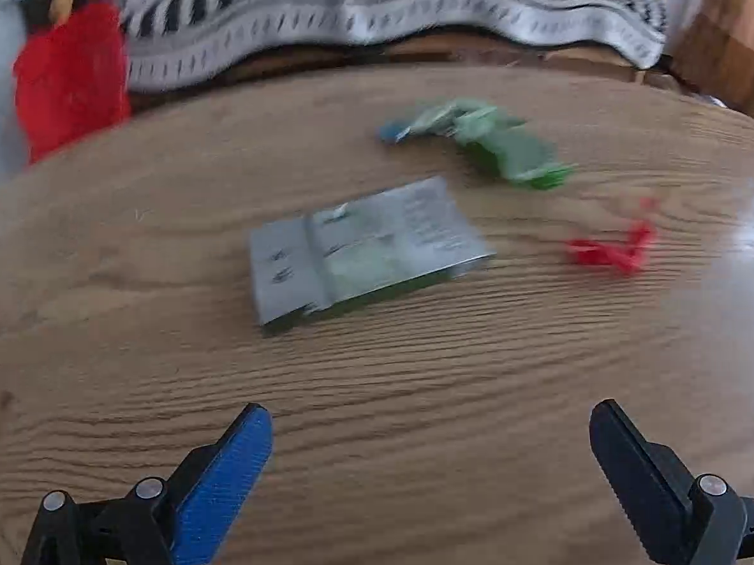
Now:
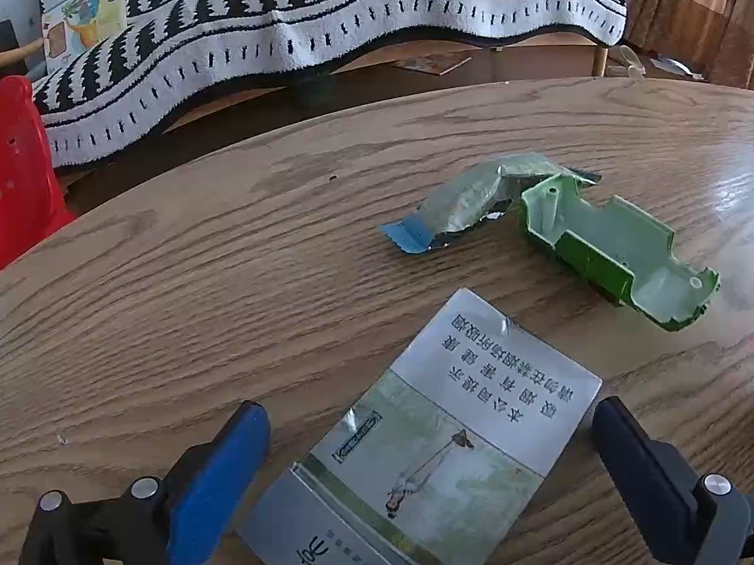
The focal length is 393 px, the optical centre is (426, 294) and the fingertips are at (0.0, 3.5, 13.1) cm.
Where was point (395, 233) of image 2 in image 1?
[384, 131]
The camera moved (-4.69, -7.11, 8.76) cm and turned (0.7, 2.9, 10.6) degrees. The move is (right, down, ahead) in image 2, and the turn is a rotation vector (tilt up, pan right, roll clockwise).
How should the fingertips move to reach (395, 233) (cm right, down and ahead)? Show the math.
Same point in image 1: (384, 131)
Lens distortion: too large to triangulate
Depth by eye ≈ 15.0 cm
Right of the camera = (x - centre x) · depth / focal length = (395 - 426) · 15.0 / 393 = -1.2 cm
Down from the camera = (y - centre y) · depth / focal length = (233 - 294) · 15.0 / 393 = -2.3 cm
From the fingertips = (right, down, depth) - fingertips = (-1.2, -2.3, 15.0) - (0.0, 3.5, 13.1) = (-1.2, -5.8, 1.9) cm
Would closing now pinch that exact spot? no
